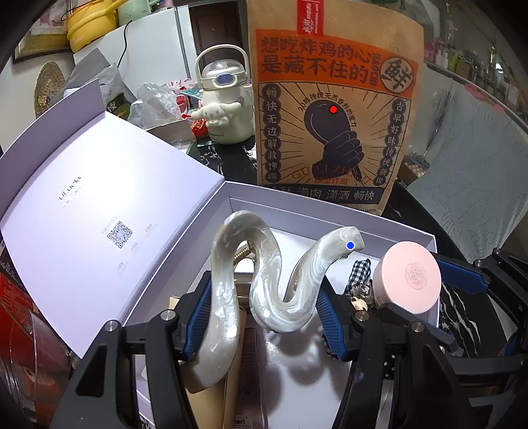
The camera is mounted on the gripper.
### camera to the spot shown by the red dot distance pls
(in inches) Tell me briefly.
Somewhere near 5.6 inches.

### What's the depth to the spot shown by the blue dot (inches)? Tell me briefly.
4.2 inches or so.

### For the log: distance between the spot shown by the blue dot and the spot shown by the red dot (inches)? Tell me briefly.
Close to 4.5 inches.

